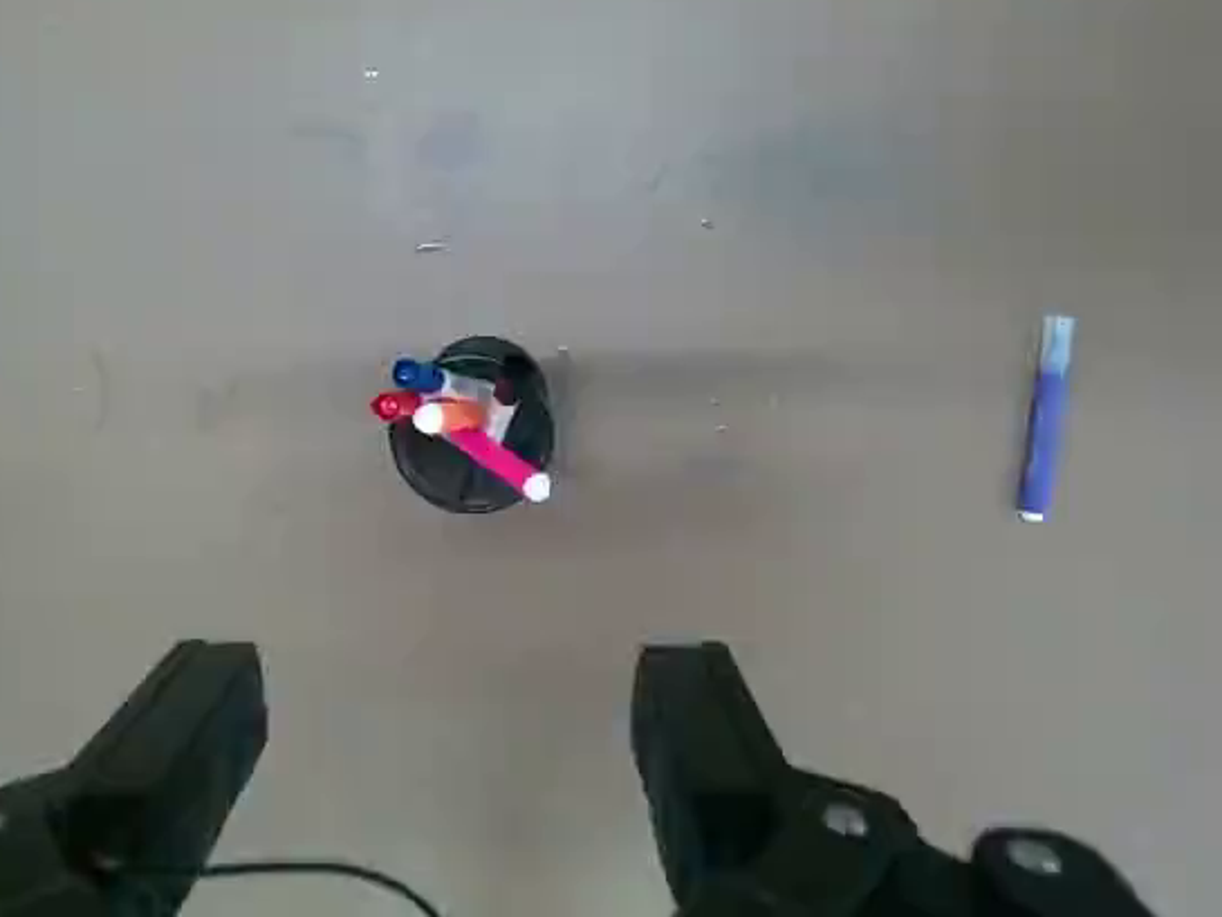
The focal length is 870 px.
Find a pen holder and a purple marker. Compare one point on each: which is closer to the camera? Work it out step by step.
Pen holder: pixel (469, 429), depth ≈ 46.6 cm
Purple marker: pixel (1048, 420), depth ≈ 55.1 cm
Compare the depths: 46.6 < 55.1
Closer: pen holder
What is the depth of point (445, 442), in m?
0.473
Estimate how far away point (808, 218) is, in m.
0.534
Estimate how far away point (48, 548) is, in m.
0.595
